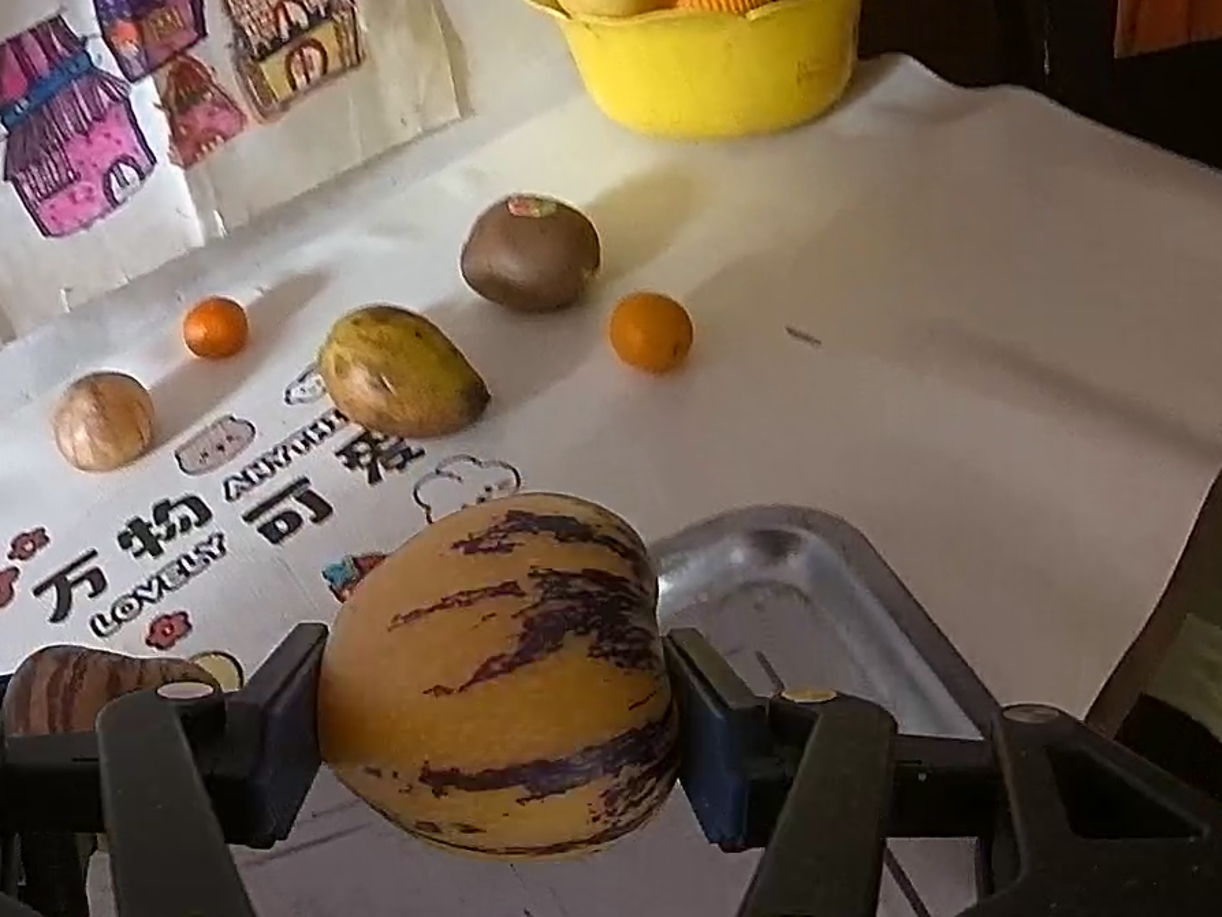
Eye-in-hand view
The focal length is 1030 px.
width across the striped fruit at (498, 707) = 4.1 centimetres
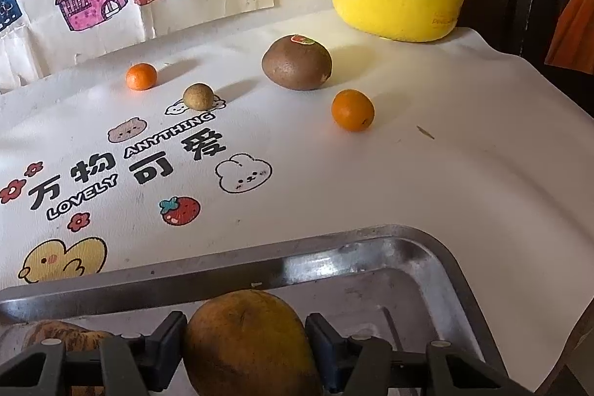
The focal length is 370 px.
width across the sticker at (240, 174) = 3.8 centimetres
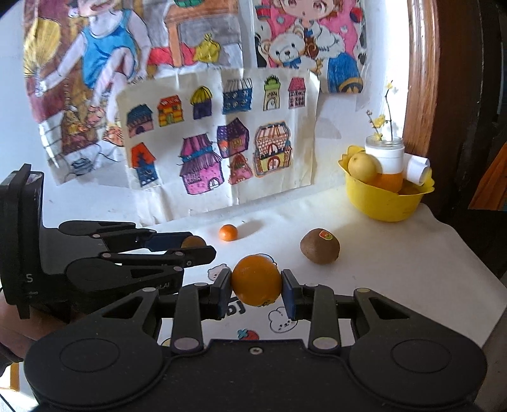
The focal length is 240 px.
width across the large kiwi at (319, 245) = 6.4 centimetres
